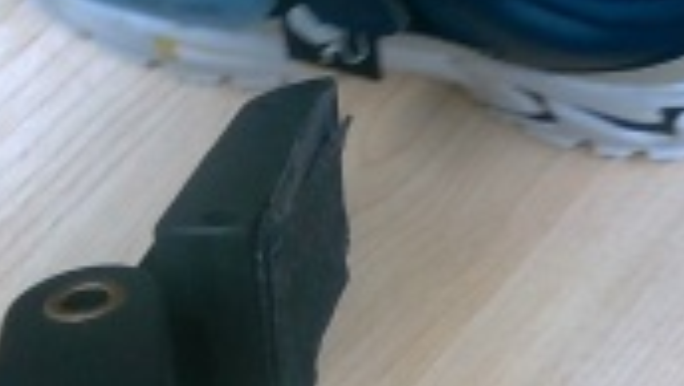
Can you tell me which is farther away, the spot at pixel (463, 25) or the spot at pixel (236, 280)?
The spot at pixel (463, 25).

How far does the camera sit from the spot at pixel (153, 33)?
Around 20.5 centimeters.

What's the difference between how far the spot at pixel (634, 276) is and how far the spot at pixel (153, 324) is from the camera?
Around 13.8 centimeters.

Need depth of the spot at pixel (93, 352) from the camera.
Around 7.2 centimeters.

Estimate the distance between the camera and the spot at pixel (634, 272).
Around 21.2 centimeters.

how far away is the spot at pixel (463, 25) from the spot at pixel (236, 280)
Around 8.2 centimeters.

